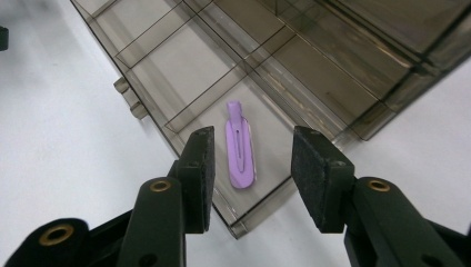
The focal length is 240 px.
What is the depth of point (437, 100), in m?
0.140
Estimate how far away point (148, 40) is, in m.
0.195
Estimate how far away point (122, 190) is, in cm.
16.1
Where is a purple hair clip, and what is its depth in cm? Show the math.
Location: (240, 146)
Endpoints: (234, 101), (244, 188)
Size in the image = √((244 - 234)² + (188 - 101)²) = 88 px
Physical size ≈ 5.5 cm
Depth = focal length × physical size / size in the image = 240 × 5.5 / 88 = 15.0 cm
